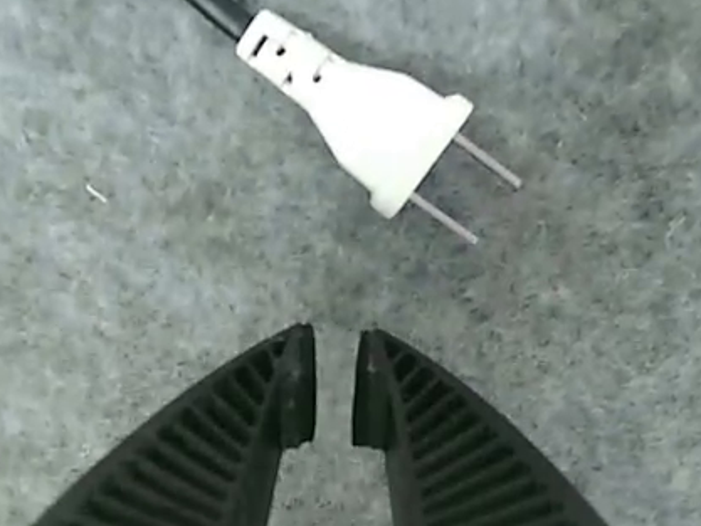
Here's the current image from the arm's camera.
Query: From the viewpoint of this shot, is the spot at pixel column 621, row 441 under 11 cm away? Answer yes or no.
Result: No
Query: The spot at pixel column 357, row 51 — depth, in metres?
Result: 0.135 m or so.
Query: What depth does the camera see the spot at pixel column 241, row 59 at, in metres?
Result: About 0.134 m.
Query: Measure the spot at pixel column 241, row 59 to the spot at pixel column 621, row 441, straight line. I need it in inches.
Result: 4.1 in
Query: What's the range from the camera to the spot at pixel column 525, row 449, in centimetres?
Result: 10.1 cm from the camera.
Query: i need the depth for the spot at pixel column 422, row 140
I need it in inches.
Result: It's roughly 4.9 in from the lens.
